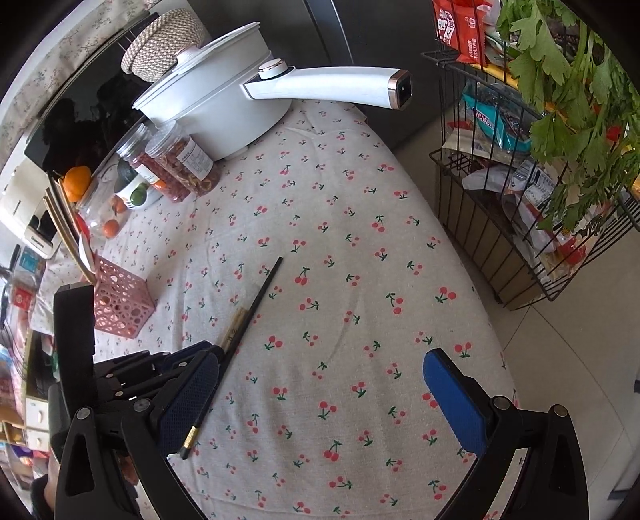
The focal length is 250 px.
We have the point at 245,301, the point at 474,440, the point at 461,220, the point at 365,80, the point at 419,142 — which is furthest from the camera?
the point at 419,142

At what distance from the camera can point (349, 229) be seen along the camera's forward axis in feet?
0.74

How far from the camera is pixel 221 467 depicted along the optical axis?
174mm

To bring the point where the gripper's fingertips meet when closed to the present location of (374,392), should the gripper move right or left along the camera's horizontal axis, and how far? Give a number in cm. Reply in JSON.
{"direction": "right", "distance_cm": 3.8}

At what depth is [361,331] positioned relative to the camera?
18.8 centimetres

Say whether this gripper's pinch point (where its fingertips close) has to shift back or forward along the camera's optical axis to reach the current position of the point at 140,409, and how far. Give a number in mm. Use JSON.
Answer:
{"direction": "back", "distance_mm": 71}

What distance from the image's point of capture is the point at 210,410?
0.660 feet

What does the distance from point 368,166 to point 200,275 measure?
23.0cm

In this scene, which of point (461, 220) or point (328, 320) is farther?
point (461, 220)

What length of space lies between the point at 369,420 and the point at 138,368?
19.7 cm

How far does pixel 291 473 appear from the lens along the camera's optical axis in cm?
15.6

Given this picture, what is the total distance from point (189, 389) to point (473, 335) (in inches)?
7.16

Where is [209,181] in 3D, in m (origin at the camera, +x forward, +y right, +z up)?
(0.313, -0.165, 0.147)

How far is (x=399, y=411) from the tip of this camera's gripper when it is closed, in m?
0.08

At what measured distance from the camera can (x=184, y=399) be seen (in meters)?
0.07

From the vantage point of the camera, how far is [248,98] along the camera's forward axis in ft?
0.83

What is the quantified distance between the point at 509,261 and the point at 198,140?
486 mm

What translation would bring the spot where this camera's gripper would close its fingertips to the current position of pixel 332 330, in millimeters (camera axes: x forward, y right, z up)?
(67, 7, -3)

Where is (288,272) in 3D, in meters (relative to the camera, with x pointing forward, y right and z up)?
(0.231, -0.032, 0.008)

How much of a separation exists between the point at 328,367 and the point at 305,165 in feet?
0.76

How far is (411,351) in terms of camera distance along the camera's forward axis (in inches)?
6.62

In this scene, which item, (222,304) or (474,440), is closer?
(474,440)

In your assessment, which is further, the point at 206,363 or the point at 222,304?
the point at 222,304

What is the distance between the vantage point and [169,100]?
0.21 meters

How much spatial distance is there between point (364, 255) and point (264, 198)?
0.15 metres

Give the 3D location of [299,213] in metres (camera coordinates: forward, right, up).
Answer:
(0.254, -0.025, 0.073)

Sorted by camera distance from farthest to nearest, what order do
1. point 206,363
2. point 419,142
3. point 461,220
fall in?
point 419,142 > point 461,220 > point 206,363
